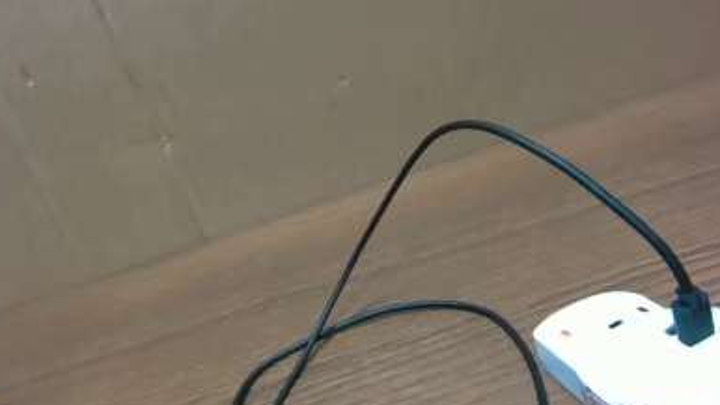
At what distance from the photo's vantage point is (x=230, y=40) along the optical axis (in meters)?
0.576

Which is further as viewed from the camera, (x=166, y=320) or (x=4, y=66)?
(x=4, y=66)

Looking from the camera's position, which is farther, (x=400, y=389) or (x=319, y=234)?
(x=319, y=234)

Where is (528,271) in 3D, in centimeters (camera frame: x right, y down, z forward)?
(11.6, 4.8, 43.4)

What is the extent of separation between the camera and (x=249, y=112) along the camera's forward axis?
0.604 meters

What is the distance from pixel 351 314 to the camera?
451mm

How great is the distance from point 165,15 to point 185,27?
2.2cm

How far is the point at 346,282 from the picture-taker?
493mm

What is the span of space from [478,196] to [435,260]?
97 mm

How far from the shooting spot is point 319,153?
2.051 ft

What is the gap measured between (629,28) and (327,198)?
1.100 ft

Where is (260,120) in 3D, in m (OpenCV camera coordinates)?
(-0.102, -0.083, 0.607)

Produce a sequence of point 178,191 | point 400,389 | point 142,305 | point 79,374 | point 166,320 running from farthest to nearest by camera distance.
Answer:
point 178,191
point 142,305
point 166,320
point 79,374
point 400,389

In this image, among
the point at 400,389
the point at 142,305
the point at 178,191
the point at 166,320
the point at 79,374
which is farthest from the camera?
the point at 178,191

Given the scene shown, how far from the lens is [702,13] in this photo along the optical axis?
60.4 cm

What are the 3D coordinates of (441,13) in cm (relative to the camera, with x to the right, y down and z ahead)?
(7.5, -17.8, 58.4)

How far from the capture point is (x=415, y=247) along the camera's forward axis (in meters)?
0.509

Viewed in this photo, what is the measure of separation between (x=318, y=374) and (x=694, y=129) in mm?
383

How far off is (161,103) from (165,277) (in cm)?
17.7

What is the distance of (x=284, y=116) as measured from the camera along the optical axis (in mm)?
608

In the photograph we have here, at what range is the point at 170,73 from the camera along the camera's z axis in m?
0.584

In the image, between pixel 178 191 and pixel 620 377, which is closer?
pixel 620 377

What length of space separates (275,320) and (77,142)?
0.301 meters
